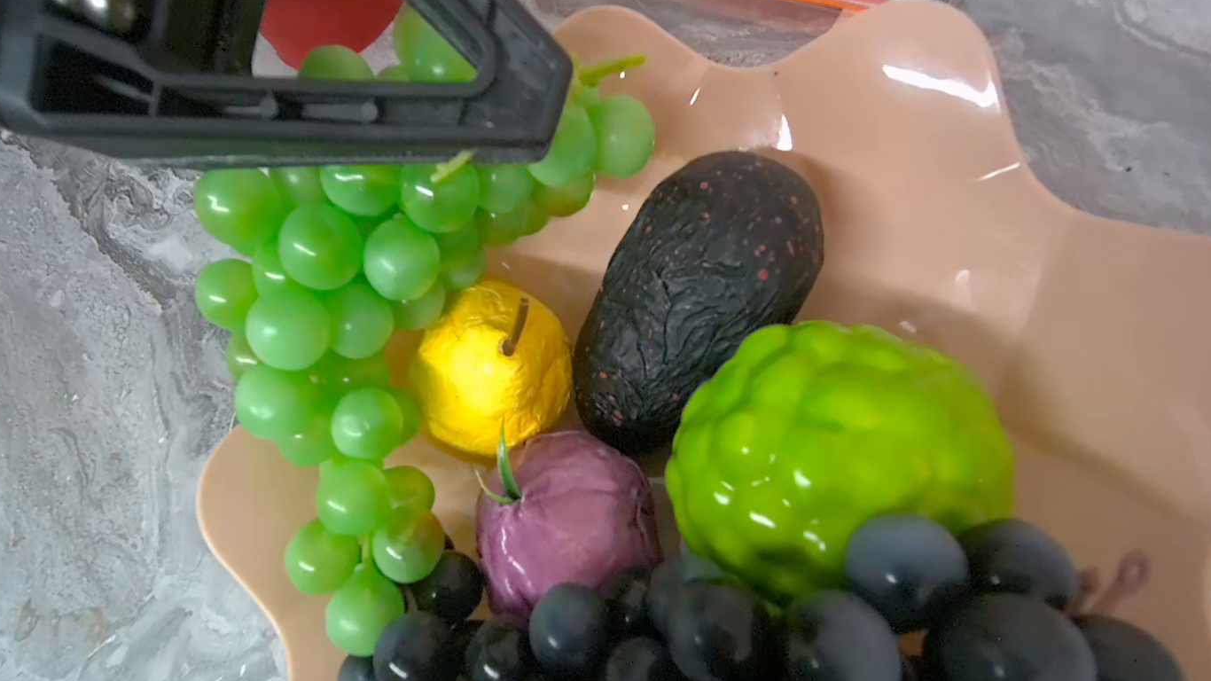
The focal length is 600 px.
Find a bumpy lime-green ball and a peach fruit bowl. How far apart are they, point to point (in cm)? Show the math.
Bumpy lime-green ball: pixel (842, 426), depth ≈ 11.3 cm
Peach fruit bowl: pixel (1144, 341), depth ≈ 12.3 cm
Offset across the image ≈ 6.9 cm
Depth offset = 12.3 − 11.3 = 1.0 cm
Total distance = √(offset across the image² + depth offset²) = √(6.9² + 1.0²) = 7.0 cm
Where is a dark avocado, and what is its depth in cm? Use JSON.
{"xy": [713, 271], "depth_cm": 14.9}
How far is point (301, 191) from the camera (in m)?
0.134
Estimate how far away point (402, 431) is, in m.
0.154
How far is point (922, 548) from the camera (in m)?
0.095
